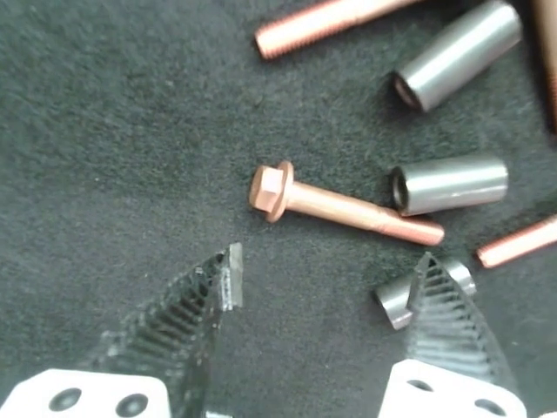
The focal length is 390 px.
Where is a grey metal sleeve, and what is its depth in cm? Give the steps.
Location: (468, 180)
Opposite edges: (446, 158), (454, 207)
Apparent size = √((454 − 446)² + (207 − 158)²) = 50 px
Physical size ≈ 1.6 cm
Distance = focal length × physical size ÷ apparent size = 390 × 1.6 ÷ 50 = 12.5 cm
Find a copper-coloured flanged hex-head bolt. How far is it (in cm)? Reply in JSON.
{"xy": [275, 193], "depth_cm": 12.5}
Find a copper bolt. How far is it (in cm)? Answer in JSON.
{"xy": [538, 235], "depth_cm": 14.3}
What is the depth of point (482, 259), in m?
0.15
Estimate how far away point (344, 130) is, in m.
0.13
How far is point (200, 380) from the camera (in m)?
0.09
